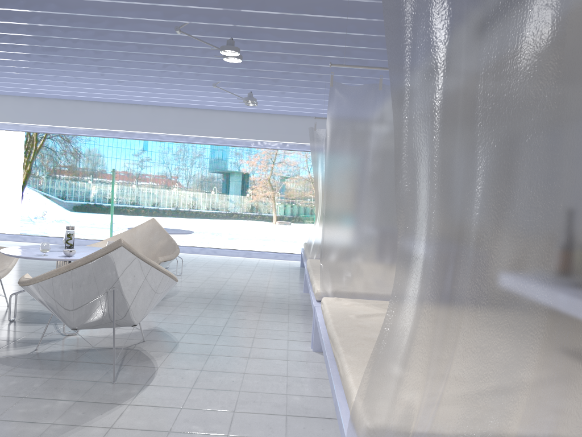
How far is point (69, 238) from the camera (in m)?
3.70
